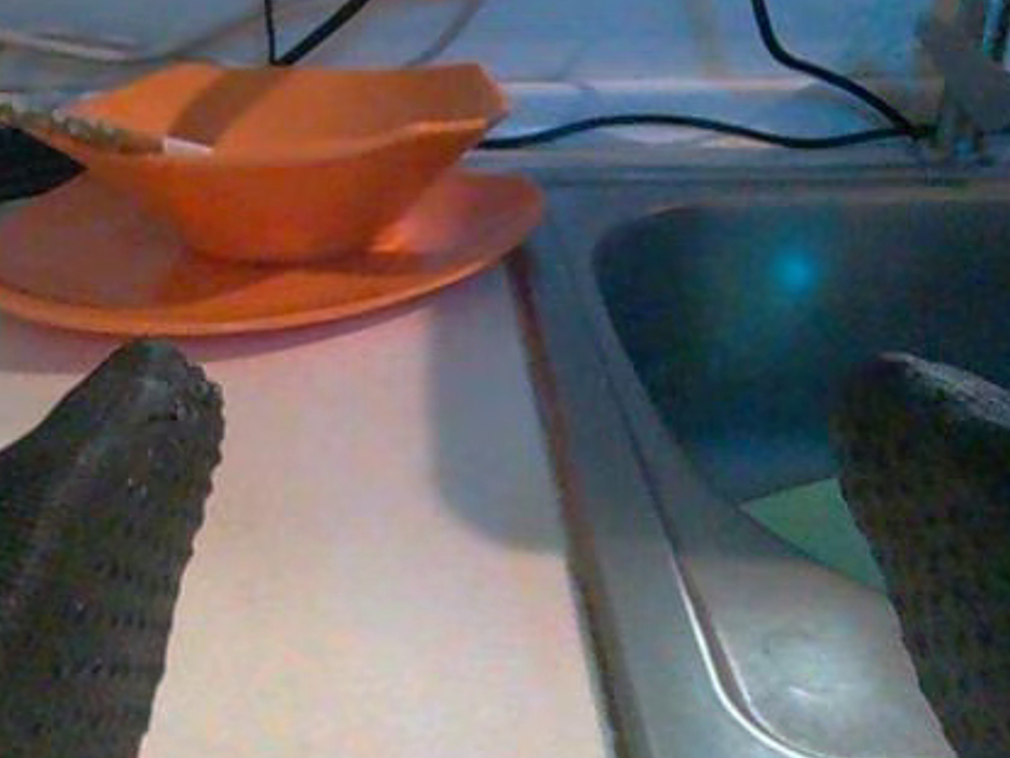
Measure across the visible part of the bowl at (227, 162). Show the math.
Real span ~ 13.4 cm
Endpoints: (78, 161), (452, 164)
Apparent span = sqrt((452 - 78)**2 + (164 - 161)**2) = 374 px
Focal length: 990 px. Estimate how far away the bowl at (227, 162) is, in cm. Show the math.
Depth = focal length * real span / apparent span = 990 * 13.4 / 374 = 35.5 cm
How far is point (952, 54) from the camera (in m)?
0.49
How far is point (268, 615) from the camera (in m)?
0.21
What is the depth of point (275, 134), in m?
0.47
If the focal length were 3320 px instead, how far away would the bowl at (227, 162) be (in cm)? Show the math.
Depth = focal length * real span / apparent span = 3320 * 13.4 / 374 = 119.0 cm
